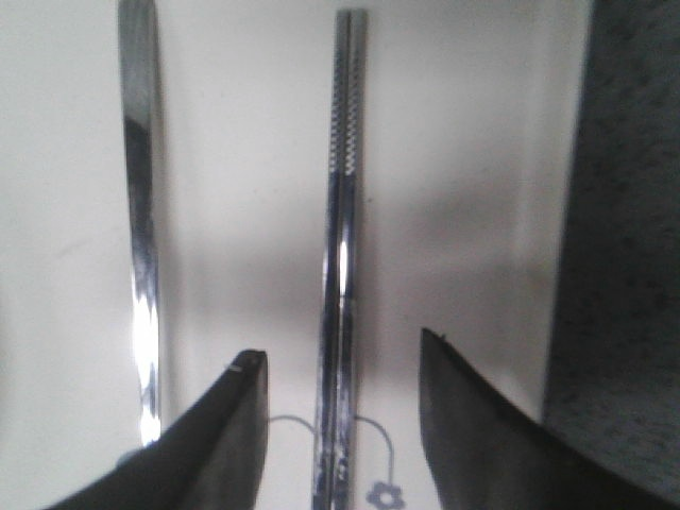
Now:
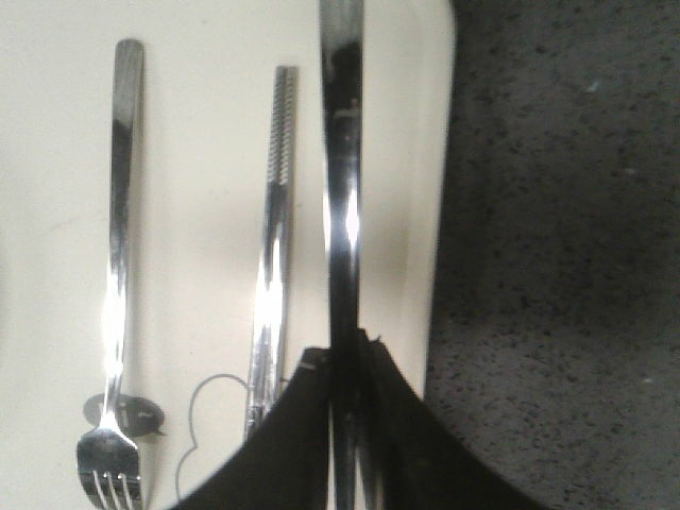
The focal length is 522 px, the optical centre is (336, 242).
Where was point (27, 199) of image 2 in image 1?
[23, 217]
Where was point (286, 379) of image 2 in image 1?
[361, 417]
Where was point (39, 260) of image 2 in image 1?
[46, 292]
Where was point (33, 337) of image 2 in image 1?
[46, 386]
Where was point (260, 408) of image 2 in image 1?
[332, 455]
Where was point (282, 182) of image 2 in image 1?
[348, 171]
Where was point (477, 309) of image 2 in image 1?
[604, 315]
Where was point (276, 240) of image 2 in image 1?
[343, 247]
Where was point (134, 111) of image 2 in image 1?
[150, 94]
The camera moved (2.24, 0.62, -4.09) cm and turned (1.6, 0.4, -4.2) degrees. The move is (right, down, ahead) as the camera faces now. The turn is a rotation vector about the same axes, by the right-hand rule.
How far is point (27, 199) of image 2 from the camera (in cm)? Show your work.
Same point in image 1: (23, 217)
Lens distortion: small
Corrected for the turn = (23, 217) rotated by (-1.6, -0.4, 4.2) degrees = (21, 208)
Disparity in y = 208 - 199 = 9 px, too small to triangulate
Depth ≈ 19.6 cm
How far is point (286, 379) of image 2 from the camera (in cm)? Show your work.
Same point in image 1: (361, 417)
Lens distortion: small
Corrected for the turn = (361, 417) rotated by (-1.6, -0.4, 4.2) degrees = (344, 435)
Disparity in x = 344 - 286 = 58 px
Pixels from centre = 344 - 336 = 8 px
Depth = (focal length × move right - pixels from centre × move ahead) / disparity = (522 × 2.24 - 8 × (-4.09)) / 58 = (1169.28 - (-32.72)) / 58 = 1202 / 58 = 20.7 cm
